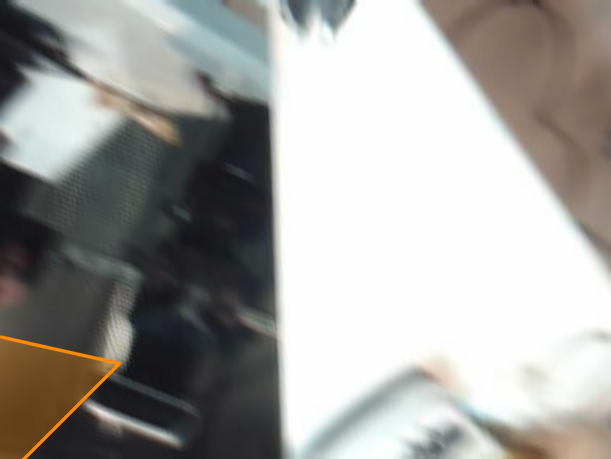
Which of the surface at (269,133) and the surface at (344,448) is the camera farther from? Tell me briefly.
The surface at (344,448), it's more distant.
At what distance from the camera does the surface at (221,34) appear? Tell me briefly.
It's about 34.2 cm away.
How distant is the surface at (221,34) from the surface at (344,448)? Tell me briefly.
I'd say 39.3 cm.
